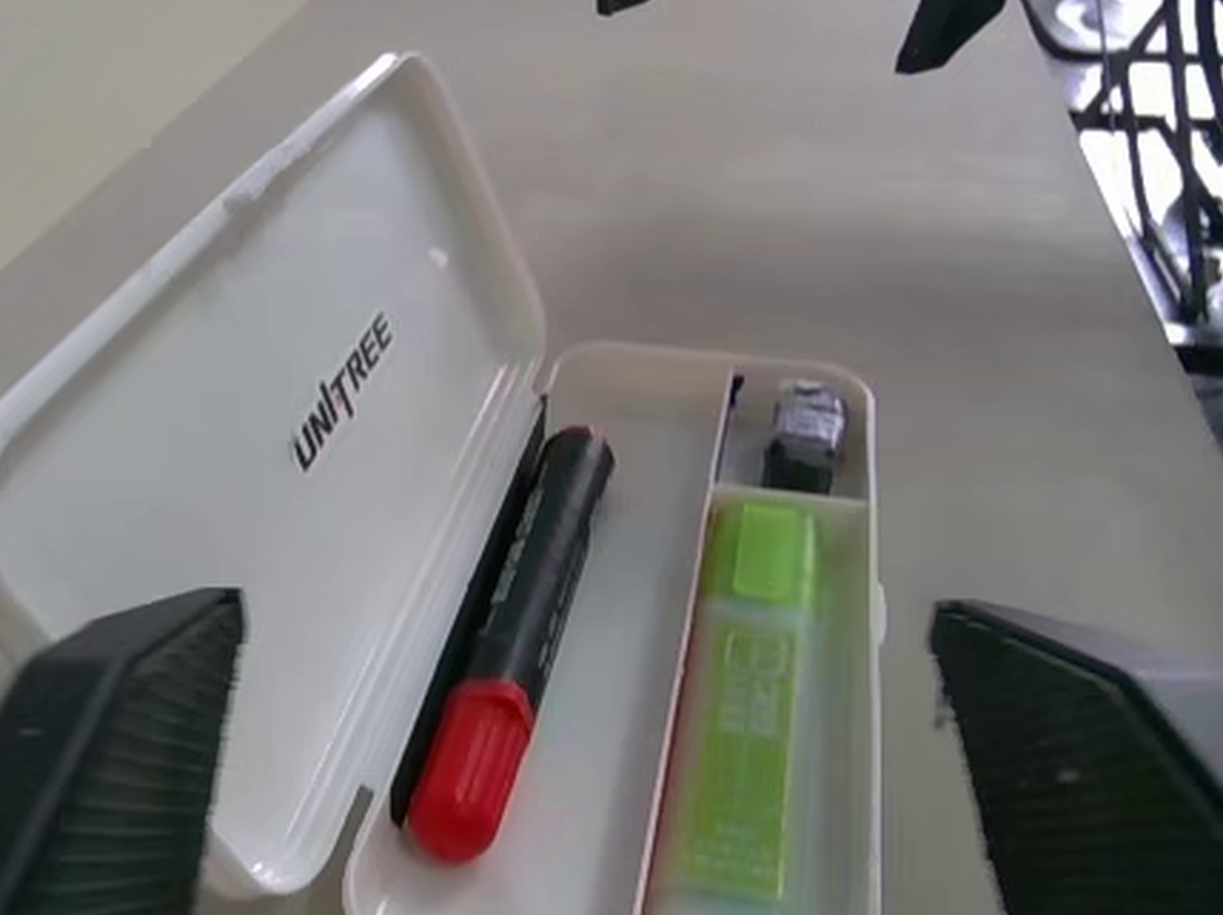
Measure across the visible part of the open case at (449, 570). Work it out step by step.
Actual span ≈ 15.9 cm
Edge pixels: (97, 313), (879, 885)
Apparent span = √((879 - 97)² + (885 - 313)²) = 969 px
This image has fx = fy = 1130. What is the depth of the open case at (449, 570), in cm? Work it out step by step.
Depth = focal length × actual span / apparent span = 1130 × 15.9 / 969 = 18.5 cm
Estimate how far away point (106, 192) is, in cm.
47.6
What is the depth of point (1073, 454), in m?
0.309
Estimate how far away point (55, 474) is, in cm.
16.1
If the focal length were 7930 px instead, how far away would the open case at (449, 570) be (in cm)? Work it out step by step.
Depth = focal length × actual span / apparent span = 7930 × 15.9 / 969 = 130.1 cm
